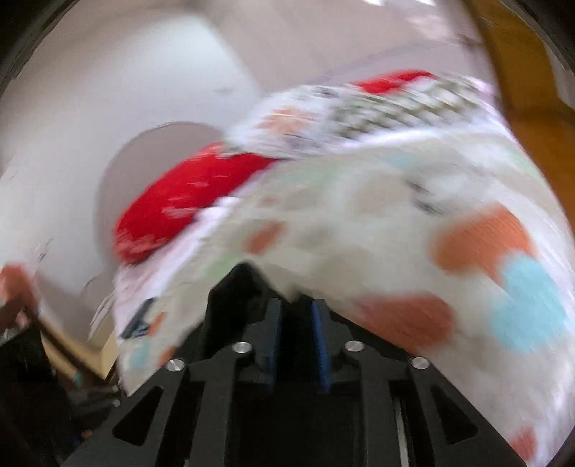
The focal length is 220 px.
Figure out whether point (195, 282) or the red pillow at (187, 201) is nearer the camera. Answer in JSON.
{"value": "point (195, 282)"}

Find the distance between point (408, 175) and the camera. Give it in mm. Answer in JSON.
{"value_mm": 291}

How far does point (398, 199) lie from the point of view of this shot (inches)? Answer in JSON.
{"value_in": 11}

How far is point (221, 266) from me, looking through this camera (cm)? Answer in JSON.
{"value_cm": 42}

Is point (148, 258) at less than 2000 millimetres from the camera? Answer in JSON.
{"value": true}

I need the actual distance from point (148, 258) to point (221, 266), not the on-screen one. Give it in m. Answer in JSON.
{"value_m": 0.76}

